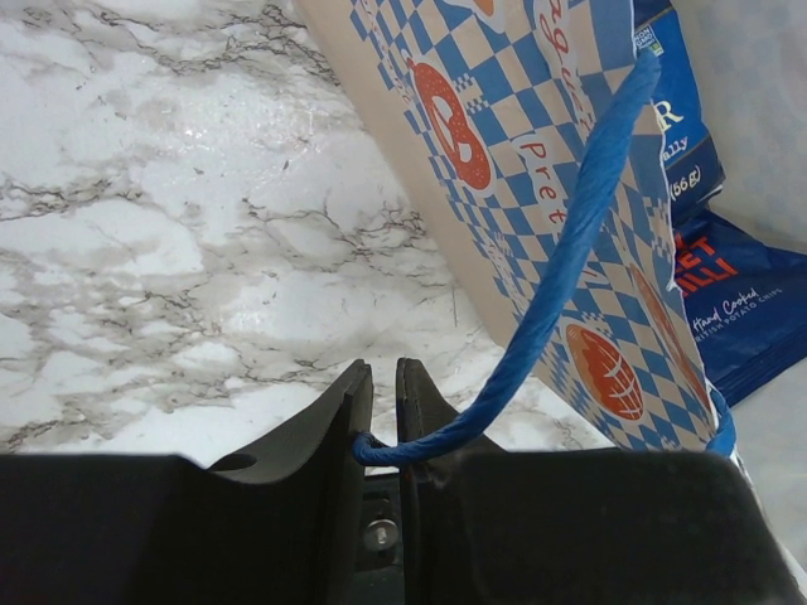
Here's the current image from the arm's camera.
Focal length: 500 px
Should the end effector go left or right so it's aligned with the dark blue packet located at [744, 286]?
Right
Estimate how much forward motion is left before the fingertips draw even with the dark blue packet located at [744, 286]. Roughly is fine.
83 mm
